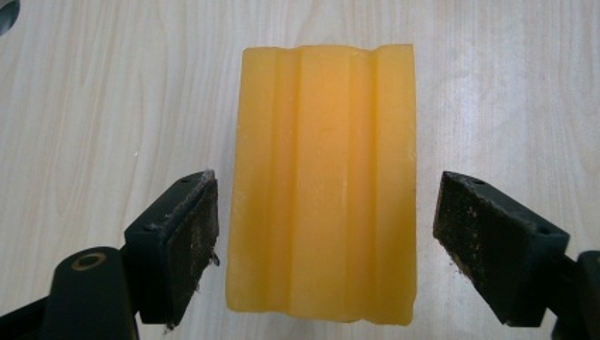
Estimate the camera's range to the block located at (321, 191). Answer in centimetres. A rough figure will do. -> 12 cm
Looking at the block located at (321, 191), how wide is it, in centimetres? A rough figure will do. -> 7 cm
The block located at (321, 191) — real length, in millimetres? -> 104 mm
